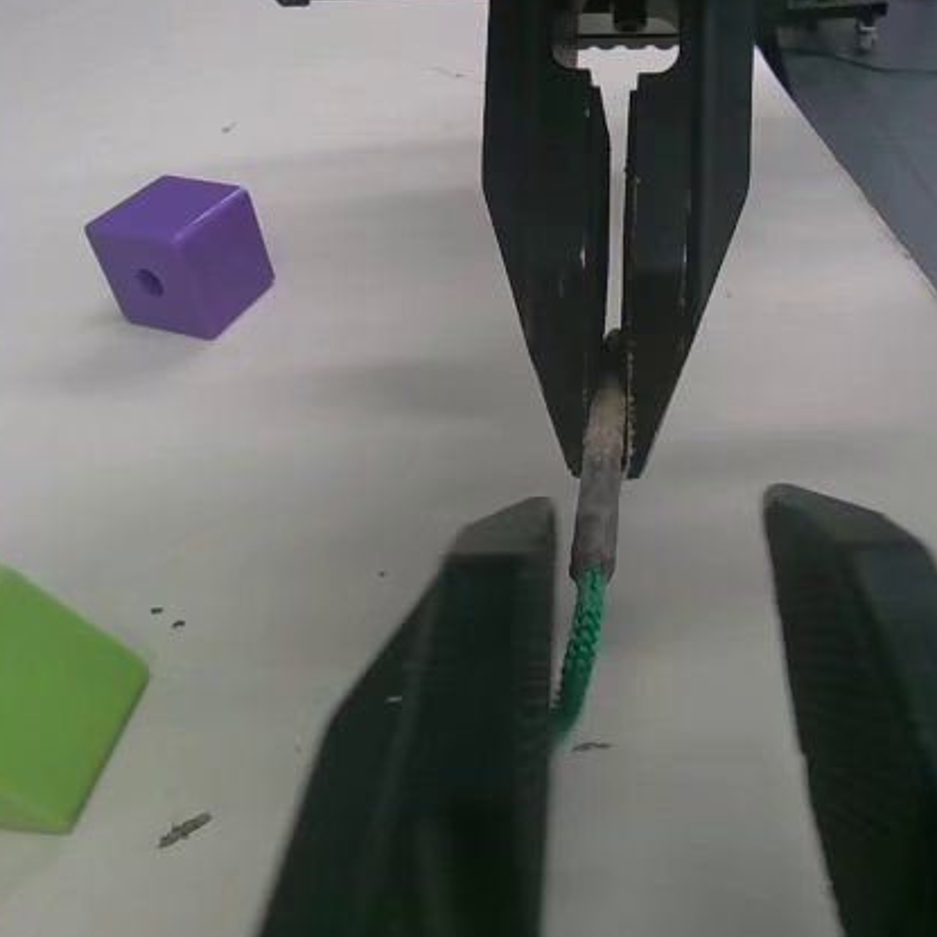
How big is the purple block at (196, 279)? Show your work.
Physical span ≈ 4.1 cm
Edge pixels: (152, 183), (221, 331)
Apparent span = √((221 − 152)² + (331 − 183)²) = 163 px
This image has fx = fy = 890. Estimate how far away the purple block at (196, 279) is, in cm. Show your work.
Depth = focal length × physical span / apparent span = 890 × 4.1 / 163 = 22.4 cm
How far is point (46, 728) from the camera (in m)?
0.131
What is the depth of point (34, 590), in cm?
13.8
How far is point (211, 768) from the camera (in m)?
0.139
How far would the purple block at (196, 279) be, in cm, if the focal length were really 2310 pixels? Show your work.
Depth = focal length × physical span / apparent span = 2310 × 4.1 / 163 = 58.1 cm
